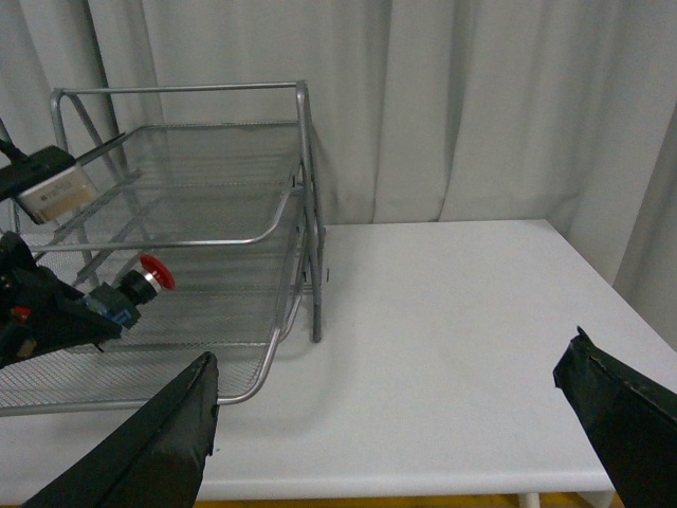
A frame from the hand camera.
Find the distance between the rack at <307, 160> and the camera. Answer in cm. 45.1 centimeters
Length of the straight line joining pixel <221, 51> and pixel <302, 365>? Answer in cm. 43.2 centimeters
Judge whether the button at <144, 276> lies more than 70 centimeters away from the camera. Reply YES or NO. NO
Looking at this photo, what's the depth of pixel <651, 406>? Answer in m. 0.074 meters
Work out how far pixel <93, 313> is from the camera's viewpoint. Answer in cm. 27.8 centimeters
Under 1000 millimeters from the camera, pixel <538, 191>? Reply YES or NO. YES
